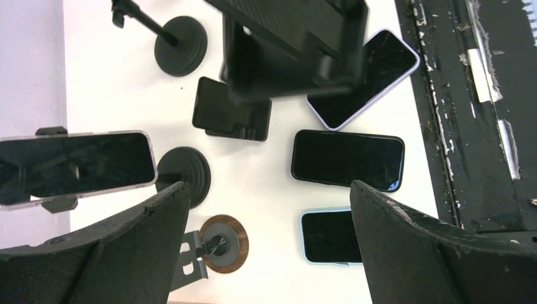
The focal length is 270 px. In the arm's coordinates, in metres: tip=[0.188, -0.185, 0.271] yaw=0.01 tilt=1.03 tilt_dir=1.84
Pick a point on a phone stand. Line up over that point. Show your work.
Phone stand: pixel (230, 118)
Where the gripper would land: (343, 181)
Error right in the picture ≈ -0.145 m
Error up in the picture ≈ 0.089 m
Picture right, in the arm's axes = (cos(yaw), sin(yaw)) = (cos(0.01), sin(0.01)) = (1.000, 0.010)
Picture up, in the arm's axes = (-sin(yaw), cos(yaw)) = (-0.010, 1.000)
Move = error right × picture right + error up × picture up = -0.145 × (1.000, 0.010) + 0.089 × (-0.010, 1.000) = (-0.146, 0.088) m
New position = tip + move = (0.188, -0.185) + (-0.146, 0.088) = (0.042, -0.097) m
Distance to move = √((-0.146)² + 0.088²) = 0.170 m
Lined up before the move (within 0.02 m)? 0.170 ≥ 0.02, so no
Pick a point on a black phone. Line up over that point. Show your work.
Black phone: pixel (330, 247)
Where the gripper would land: (343, 181)
Error right in the picture ≈ -0.018 m
Error up in the picture ≈ -0.091 m
Picture right, in the arm's axes = (cos(yaw), sin(yaw)) = (cos(0.01), sin(0.01)) = (1.000, 0.010)
Picture up, in the arm's axes = (-sin(yaw), cos(yaw)) = (-0.010, 1.000)
Move = error right × picture right + error up × picture up = -0.018 × (1.000, 0.010) + (-0.091) × (-0.010, 1.000) = (-0.017, -0.091) m
New position = tip + move = (0.188, -0.185) + (-0.017, -0.091) = (0.171, -0.276) m
Distance to move = √((-0.017)² + (-0.091)²) = 0.093 m
Lined up before the move (within 0.02 m)? 0.093 ≥ 0.02, so no
